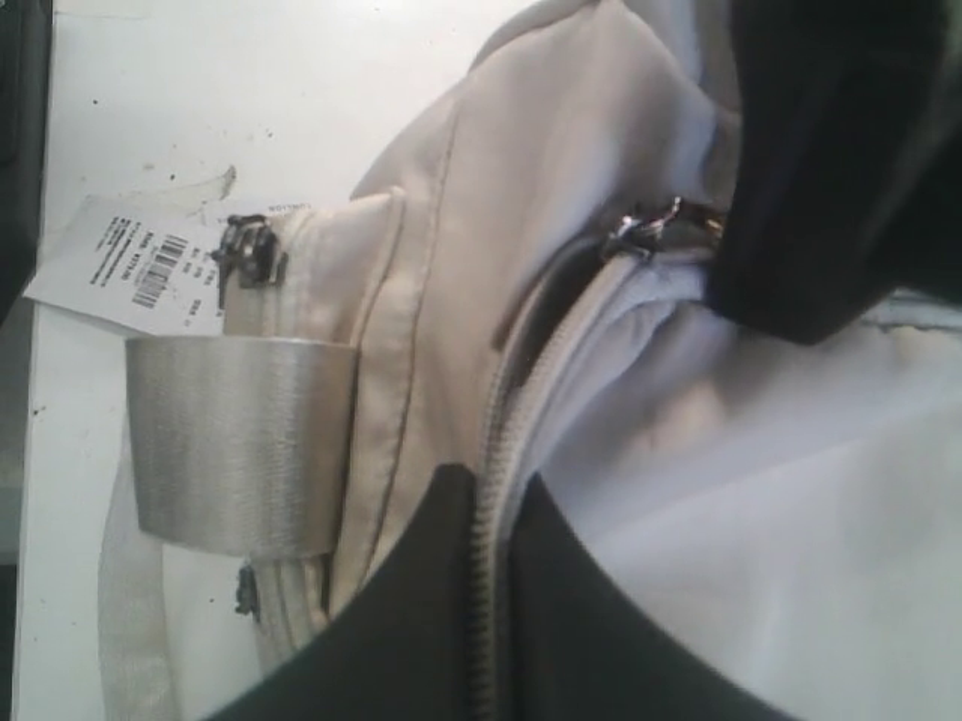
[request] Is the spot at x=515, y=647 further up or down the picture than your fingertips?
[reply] down
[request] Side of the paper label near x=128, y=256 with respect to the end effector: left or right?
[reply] left
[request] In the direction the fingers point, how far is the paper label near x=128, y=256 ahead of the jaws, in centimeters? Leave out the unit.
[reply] 17
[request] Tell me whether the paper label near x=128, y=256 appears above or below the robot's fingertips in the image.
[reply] above
